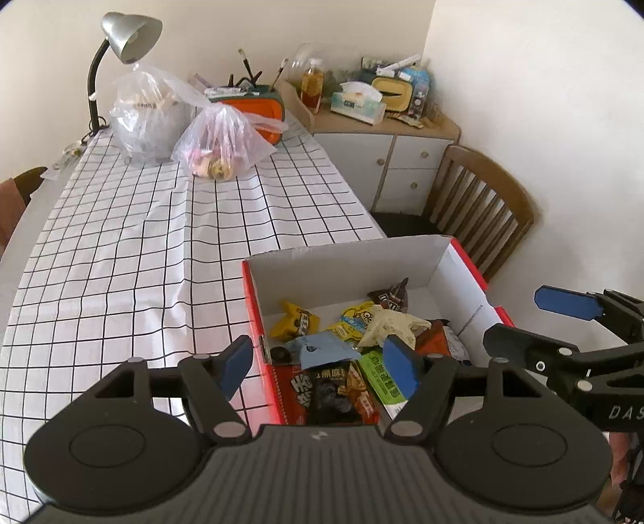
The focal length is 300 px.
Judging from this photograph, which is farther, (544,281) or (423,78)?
(423,78)

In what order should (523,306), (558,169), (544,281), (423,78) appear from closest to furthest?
(558,169)
(544,281)
(523,306)
(423,78)

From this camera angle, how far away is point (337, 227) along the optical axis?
0.533 metres

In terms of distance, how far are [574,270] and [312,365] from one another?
855 mm

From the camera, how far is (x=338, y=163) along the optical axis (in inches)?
35.43

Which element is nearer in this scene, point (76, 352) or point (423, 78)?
point (76, 352)

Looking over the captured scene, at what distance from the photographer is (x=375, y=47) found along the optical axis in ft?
3.053

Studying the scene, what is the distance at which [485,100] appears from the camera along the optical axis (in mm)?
820

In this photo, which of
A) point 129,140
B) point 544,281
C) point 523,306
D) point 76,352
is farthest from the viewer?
point 523,306

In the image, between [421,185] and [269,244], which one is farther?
[421,185]

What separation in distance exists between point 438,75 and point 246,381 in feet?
4.136

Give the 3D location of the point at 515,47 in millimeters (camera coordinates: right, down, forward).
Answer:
(631, -712, 611)

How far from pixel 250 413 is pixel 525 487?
312 mm

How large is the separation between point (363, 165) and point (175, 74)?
2.339 feet

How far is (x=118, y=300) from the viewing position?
0.361 meters

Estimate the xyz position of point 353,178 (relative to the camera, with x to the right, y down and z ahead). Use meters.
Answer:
(0.113, -0.301, 0.969)

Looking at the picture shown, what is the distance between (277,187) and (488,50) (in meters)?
0.901

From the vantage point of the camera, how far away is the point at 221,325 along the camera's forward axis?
0.369 meters

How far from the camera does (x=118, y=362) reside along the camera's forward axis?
303 millimetres

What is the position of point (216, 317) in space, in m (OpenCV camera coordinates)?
(-0.136, 0.063, 0.376)

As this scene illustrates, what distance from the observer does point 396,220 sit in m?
1.113

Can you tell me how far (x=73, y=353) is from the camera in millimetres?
291

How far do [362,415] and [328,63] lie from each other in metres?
1.106
